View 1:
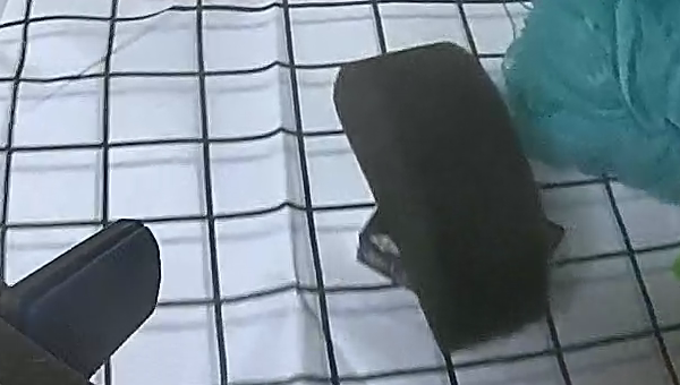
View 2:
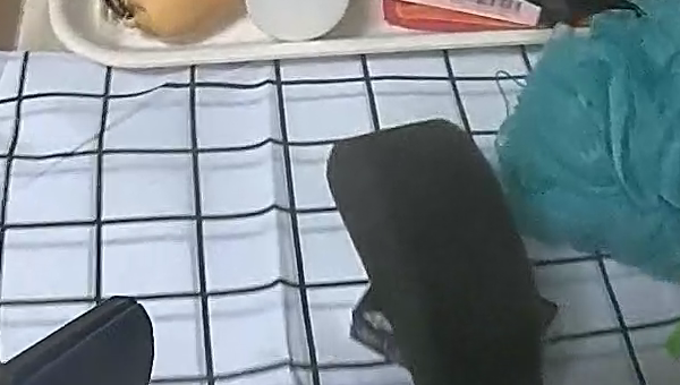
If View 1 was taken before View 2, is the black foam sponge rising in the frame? no
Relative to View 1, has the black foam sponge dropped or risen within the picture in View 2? dropped
